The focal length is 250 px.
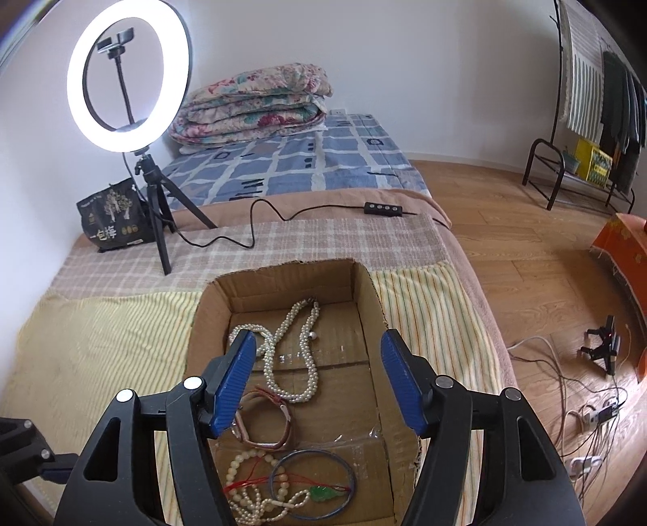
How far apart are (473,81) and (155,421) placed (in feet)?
6.04

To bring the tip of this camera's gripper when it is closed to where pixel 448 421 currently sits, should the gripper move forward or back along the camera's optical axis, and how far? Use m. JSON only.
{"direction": "back", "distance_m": 0.075}

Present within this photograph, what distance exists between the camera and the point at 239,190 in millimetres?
591

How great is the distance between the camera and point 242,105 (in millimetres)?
849

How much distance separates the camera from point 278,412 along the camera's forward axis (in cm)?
20.2

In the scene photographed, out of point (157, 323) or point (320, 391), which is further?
point (157, 323)

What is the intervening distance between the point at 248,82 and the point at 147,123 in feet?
2.46

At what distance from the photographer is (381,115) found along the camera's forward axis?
1.27 metres

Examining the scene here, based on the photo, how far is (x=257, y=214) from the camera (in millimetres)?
460

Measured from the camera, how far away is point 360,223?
405mm

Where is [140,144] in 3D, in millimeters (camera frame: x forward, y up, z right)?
(267, 187, -266)

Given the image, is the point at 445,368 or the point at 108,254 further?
the point at 108,254

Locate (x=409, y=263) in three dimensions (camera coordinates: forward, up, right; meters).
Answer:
(0.331, 0.008, 0.127)

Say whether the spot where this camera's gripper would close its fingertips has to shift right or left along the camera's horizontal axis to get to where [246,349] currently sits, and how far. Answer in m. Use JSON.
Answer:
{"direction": "left", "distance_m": 0.032}

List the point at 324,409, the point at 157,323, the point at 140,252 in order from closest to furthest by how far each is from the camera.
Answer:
the point at 324,409, the point at 157,323, the point at 140,252

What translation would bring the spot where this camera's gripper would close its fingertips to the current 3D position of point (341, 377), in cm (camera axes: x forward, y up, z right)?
(9.5, -6.9, 2.1)

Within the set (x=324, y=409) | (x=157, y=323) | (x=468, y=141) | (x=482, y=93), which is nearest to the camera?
(x=324, y=409)

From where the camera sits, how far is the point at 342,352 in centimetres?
24.1

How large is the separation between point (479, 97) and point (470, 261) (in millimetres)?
1203

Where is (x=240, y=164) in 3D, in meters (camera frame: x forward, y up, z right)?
(0.739, 0.343, -0.254)

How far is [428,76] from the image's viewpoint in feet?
3.41

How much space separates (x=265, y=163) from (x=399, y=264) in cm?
58.4

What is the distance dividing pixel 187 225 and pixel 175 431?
497 millimetres

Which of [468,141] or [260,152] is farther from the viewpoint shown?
[468,141]

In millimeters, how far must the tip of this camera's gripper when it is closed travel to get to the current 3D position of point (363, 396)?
122

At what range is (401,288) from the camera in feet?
0.97

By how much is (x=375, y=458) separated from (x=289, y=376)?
11.6cm
